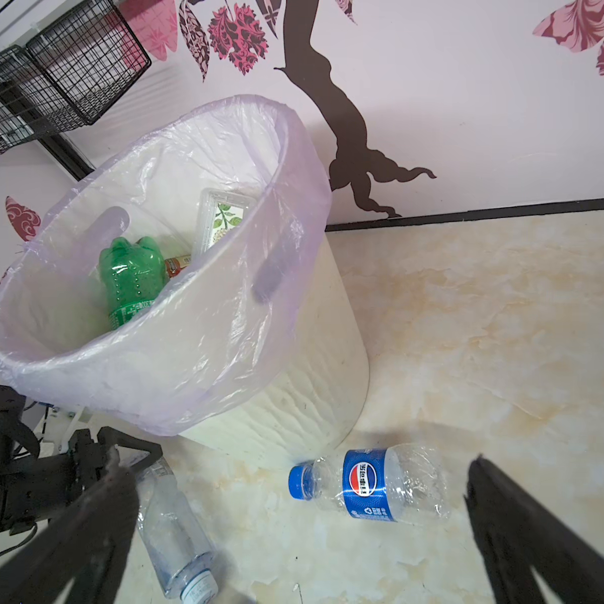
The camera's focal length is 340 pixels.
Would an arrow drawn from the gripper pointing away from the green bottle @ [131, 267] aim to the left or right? Right
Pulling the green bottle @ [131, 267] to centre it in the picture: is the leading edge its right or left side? Right
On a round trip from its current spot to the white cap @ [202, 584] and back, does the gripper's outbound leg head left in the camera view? Yes
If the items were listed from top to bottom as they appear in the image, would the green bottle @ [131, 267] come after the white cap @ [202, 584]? No
